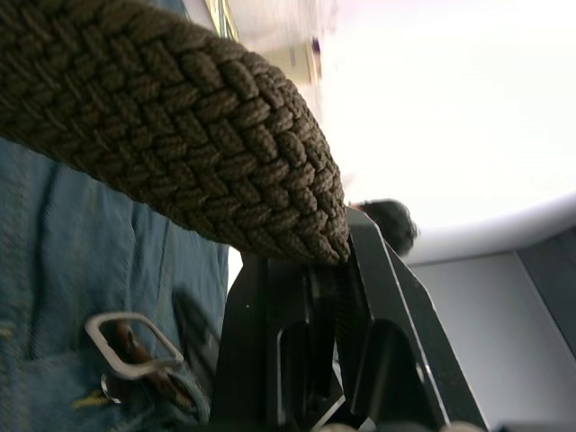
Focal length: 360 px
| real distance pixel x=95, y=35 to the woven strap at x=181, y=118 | 0.019 metres |
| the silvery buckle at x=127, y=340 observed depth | 0.191 metres |
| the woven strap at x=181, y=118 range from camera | 0.059 metres |
